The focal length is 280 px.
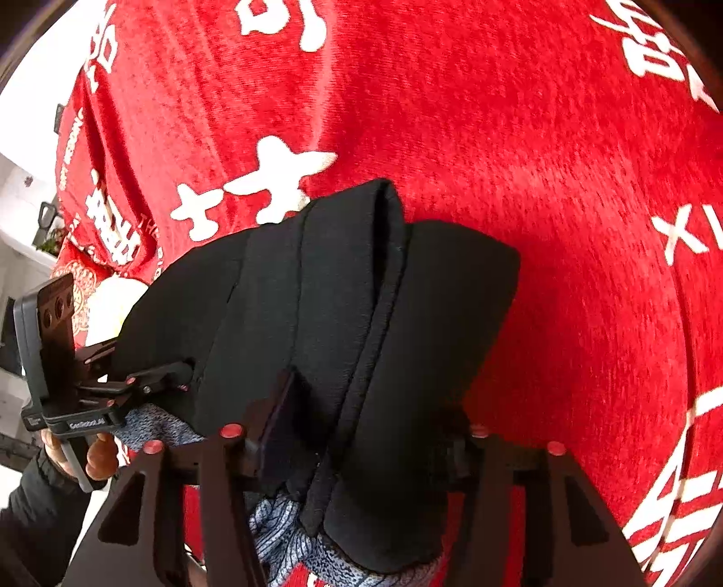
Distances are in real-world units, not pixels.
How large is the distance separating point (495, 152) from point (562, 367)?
172 millimetres

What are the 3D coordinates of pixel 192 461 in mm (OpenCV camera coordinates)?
(-51, 48, 67)

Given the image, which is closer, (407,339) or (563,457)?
(563,457)

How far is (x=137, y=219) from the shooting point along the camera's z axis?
1.478 feet

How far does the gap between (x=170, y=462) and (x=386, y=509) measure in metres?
0.080

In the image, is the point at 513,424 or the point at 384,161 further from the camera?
the point at 384,161

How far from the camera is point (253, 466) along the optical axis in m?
0.071

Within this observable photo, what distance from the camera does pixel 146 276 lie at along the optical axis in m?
0.557

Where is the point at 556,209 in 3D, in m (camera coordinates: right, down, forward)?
(0.141, -0.069, 0.150)

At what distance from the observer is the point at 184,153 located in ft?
0.935

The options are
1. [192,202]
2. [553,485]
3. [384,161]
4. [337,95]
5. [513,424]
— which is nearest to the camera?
[553,485]

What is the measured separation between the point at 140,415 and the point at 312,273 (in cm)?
18.0

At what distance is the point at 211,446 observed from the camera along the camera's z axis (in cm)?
6.9

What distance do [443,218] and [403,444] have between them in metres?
0.156

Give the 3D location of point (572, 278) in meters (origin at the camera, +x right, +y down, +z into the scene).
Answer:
(0.129, -0.017, 0.128)

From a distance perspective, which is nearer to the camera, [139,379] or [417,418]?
[417,418]

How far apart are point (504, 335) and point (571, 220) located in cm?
10.2

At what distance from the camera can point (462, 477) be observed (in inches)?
2.71

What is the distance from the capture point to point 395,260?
0.114 meters

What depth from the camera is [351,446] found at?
0.100 meters

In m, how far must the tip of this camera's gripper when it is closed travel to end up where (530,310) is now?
0.102

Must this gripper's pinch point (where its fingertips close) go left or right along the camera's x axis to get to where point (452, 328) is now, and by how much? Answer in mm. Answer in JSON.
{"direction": "right", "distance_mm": 36}

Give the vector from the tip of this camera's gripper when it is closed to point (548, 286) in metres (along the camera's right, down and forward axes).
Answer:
(0.111, -0.048, 0.004)

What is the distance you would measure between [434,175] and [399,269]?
14.0 centimetres

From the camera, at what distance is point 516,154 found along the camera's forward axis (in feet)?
0.570

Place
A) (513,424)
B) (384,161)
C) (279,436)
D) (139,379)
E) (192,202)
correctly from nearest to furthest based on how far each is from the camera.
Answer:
(279,436) < (513,424) < (139,379) < (384,161) < (192,202)

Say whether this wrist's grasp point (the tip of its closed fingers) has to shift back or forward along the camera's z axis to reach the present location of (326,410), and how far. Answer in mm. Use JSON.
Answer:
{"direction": "back", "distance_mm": 22}
